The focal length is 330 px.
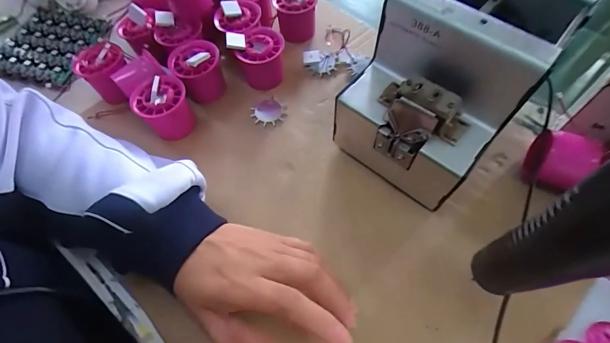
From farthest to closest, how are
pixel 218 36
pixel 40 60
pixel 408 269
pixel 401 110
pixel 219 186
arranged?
pixel 40 60
pixel 218 36
pixel 219 186
pixel 408 269
pixel 401 110

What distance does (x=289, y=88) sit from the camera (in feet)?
1.309

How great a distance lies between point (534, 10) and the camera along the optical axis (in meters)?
0.263

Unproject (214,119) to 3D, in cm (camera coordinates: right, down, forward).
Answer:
(-10.9, -6.2, 38.9)

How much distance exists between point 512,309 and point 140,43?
0.486 meters

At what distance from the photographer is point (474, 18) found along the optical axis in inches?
8.98

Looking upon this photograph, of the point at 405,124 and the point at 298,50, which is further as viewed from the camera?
the point at 298,50

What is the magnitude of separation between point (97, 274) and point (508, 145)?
1.420 feet

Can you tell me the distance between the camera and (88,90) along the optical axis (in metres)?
0.416

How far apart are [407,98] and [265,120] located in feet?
0.569

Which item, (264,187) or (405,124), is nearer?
(405,124)

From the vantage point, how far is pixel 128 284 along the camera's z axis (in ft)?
0.988

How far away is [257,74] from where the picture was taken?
0.381 m

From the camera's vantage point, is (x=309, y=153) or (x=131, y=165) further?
(x=309, y=153)

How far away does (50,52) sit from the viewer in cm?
45.3

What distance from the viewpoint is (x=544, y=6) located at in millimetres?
259

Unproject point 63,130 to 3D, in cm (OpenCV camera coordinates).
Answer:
(-22.4, -3.8, 30.2)

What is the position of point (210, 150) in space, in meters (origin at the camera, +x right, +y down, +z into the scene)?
(-0.107, -0.024, 0.368)

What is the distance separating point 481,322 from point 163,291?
0.271 meters

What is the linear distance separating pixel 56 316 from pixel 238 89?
282 millimetres

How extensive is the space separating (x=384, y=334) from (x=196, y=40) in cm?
36.1

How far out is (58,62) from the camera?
0.444 meters

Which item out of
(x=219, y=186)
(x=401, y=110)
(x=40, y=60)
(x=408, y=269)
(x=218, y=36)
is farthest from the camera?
(x=40, y=60)
